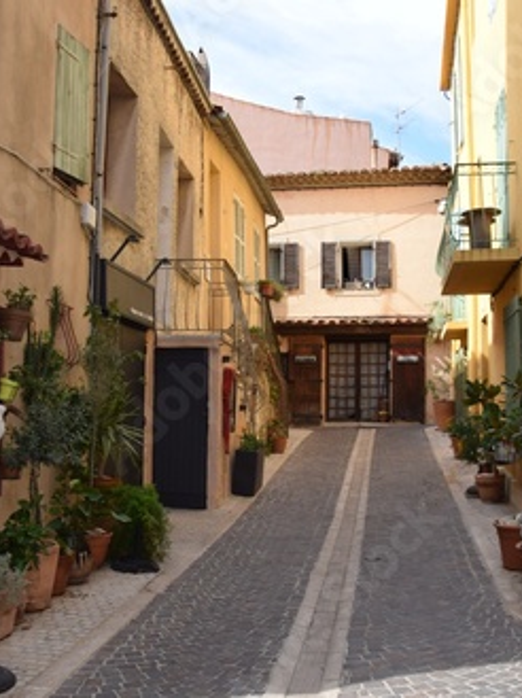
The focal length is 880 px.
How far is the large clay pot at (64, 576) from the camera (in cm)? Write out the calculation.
Endpoints: (66, 553), (58, 596)
Actual size ≈ 36.4 cm
Apparent size = √((66 - 58)² + (596 - 553)²) = 44 px
Depth = focal length · actual size / apparent size = 880 · 36.4 / 44 = 728.0 cm
